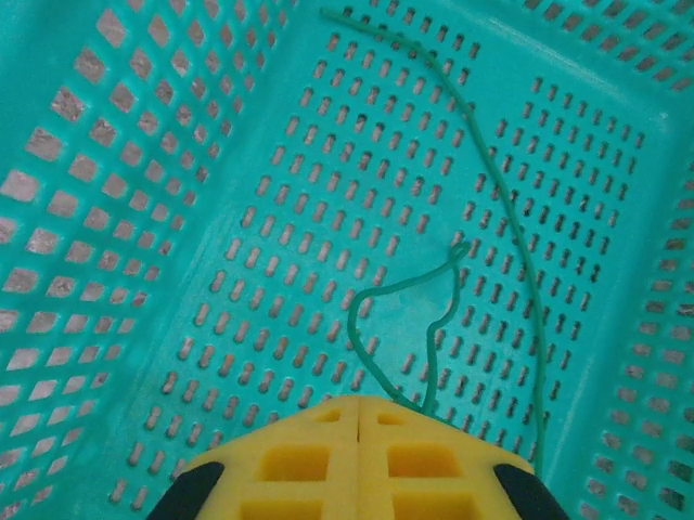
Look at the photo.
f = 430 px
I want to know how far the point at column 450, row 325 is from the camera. I'd estimate 0.193 m.
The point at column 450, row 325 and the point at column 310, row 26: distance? The distance is about 0.150 m.
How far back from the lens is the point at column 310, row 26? The camera is 0.192 m from the point at column 310, row 26.
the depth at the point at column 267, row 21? It's about 0.168 m away.
